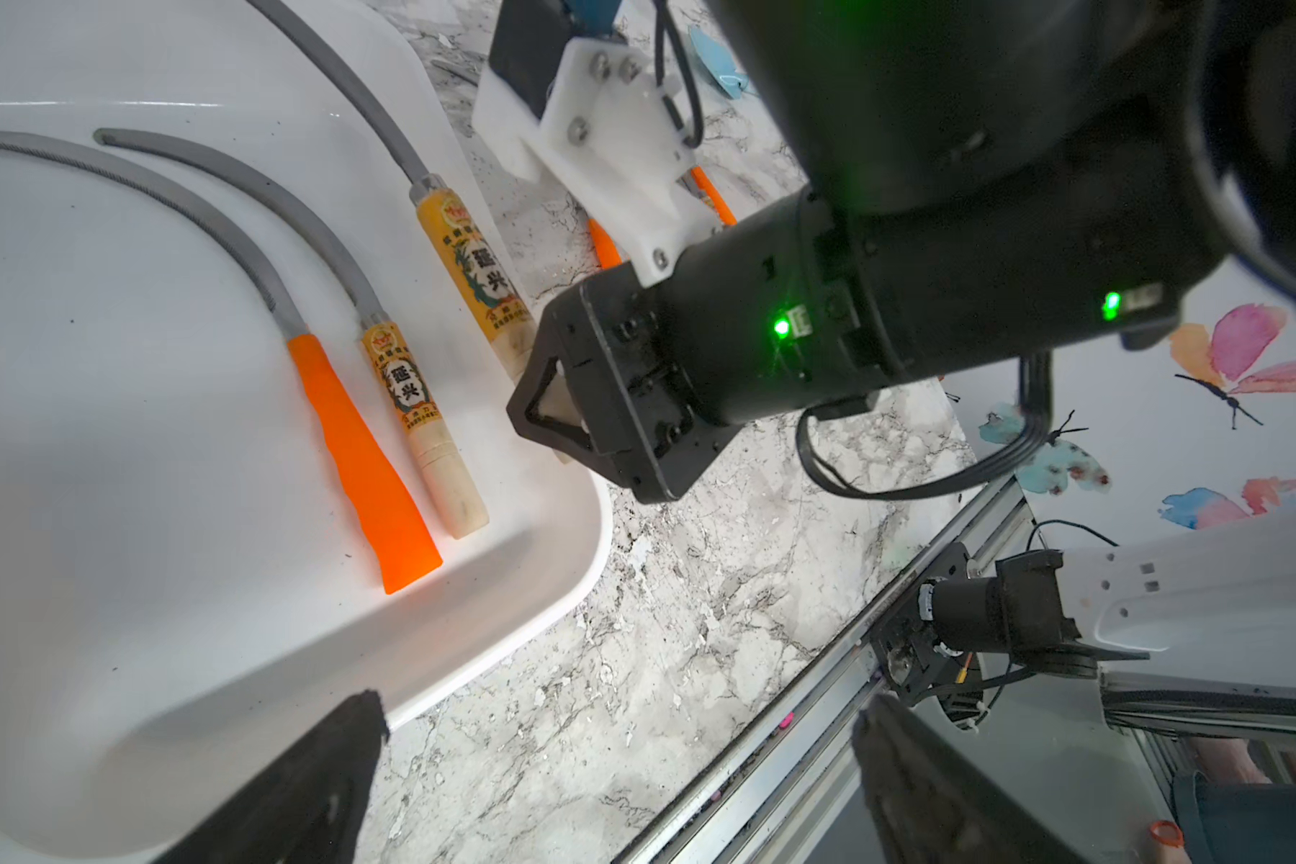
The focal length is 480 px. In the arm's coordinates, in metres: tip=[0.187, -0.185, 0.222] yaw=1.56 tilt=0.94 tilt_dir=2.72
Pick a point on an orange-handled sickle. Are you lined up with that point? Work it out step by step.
Orange-handled sickle: pixel (391, 520)
Going straight down, the gripper lands at: (451, 671)
Offset right in the image ~ -0.030 m
Offset up in the image ~ 0.069 m
Image right, in the arm's axes = (cos(yaw), sin(yaw)) = (cos(1.56), sin(1.56)) = (0.011, 1.000)
Image up, in the arm's axes = (-sin(yaw), cos(yaw)) = (-1.000, 0.011)
Move = offset right * image right + offset up * image up = -0.030 * (0.011, 1.000) + 0.069 * (-1.000, 0.011) = (-0.069, -0.029) m
Goal = tip + move = (0.187, -0.185) + (-0.069, -0.029) = (0.118, -0.214) m
Length of the move = sqrt((-0.069)**2 + (-0.029)**2) = 0.075 m
Lined up (within 0.02 m)? 0.075 >= 0.02, so no
